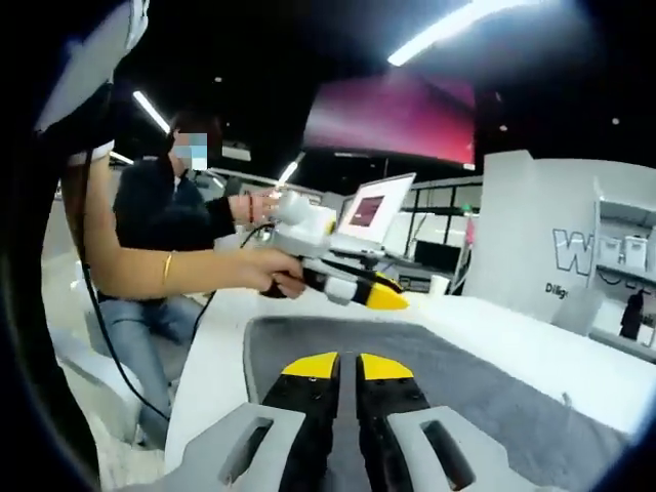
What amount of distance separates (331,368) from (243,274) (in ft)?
0.637

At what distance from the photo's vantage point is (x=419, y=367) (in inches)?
9.82

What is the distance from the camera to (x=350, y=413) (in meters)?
0.148

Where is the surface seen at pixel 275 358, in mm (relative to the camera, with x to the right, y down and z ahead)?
(-72, 113, 214)

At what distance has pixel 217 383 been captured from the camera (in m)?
0.147

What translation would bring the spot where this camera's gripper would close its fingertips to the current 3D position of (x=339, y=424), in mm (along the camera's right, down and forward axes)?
(-12, 77, 5)

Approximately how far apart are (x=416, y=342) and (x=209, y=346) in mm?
311

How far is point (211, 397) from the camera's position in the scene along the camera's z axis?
5.02 inches

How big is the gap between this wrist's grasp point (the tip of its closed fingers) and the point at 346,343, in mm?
178

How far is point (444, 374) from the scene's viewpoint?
0.234m

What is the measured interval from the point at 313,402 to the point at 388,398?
1.12 inches

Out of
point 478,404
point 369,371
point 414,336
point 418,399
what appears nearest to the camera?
point 418,399

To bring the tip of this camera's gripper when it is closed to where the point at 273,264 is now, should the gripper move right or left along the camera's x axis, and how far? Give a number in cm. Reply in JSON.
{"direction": "left", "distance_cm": 9.2}

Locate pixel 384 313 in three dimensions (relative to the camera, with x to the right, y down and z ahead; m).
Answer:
(0.101, 0.131, 0.478)

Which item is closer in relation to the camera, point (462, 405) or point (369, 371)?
point (369, 371)

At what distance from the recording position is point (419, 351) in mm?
300

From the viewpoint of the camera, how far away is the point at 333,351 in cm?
26.1

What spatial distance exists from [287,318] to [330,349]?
0.104 metres

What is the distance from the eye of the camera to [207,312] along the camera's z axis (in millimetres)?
271

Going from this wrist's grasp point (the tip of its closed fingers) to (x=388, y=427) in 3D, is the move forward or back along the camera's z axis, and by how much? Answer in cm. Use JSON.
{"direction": "back", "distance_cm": 7.8}

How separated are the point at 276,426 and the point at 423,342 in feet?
1.131

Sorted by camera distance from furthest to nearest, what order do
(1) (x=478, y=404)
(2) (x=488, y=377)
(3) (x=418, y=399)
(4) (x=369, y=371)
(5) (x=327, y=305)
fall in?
(5) (x=327, y=305)
(2) (x=488, y=377)
(1) (x=478, y=404)
(4) (x=369, y=371)
(3) (x=418, y=399)

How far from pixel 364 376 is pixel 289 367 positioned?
3.5 centimetres

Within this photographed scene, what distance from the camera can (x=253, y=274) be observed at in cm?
25.0

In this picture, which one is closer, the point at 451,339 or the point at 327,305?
the point at 451,339

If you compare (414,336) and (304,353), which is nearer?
(304,353)

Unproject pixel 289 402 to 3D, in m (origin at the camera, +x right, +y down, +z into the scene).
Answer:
(-0.019, 0.053, 0.064)
